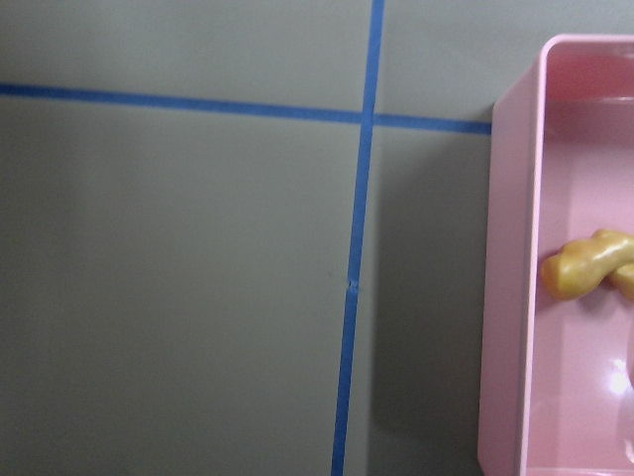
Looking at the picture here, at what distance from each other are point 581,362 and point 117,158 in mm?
412

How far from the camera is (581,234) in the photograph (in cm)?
36.9

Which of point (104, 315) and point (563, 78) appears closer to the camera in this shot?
point (563, 78)

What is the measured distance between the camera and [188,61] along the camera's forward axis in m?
0.372

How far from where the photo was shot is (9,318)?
1.248ft

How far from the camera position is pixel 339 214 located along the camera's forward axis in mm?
375

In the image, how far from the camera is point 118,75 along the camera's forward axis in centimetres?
37.3

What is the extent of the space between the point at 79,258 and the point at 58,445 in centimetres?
15.8

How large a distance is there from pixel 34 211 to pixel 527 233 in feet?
1.226

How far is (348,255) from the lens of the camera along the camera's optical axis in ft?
1.233

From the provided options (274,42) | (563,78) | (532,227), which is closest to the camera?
(532,227)

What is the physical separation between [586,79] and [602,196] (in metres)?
0.097

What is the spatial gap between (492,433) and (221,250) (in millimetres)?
249

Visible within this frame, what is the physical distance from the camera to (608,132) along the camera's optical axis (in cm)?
36.6

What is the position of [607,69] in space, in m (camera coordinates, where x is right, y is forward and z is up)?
(0.194, 0.307, 0.114)

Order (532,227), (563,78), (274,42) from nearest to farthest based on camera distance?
1. (532,227)
2. (563,78)
3. (274,42)

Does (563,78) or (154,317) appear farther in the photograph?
(154,317)

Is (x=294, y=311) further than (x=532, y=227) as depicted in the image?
Yes

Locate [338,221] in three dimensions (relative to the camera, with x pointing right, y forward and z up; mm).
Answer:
(17, 375, 16)

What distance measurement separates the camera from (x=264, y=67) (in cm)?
37.2

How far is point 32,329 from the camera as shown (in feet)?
1.248

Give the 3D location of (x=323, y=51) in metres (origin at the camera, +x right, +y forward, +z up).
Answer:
(0.005, 0.370, 0.152)

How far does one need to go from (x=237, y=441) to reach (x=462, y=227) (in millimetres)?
255
